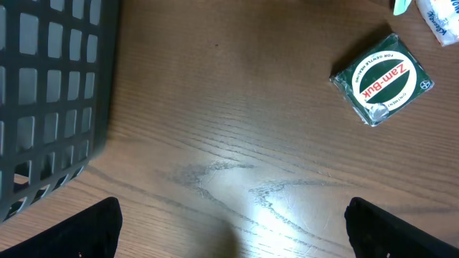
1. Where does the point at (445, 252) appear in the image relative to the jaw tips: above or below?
below
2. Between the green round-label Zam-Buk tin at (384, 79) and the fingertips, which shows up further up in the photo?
the green round-label Zam-Buk tin at (384, 79)
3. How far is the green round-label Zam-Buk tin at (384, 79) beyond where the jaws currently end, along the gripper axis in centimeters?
14.3
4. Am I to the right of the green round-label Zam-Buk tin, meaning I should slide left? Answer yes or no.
no
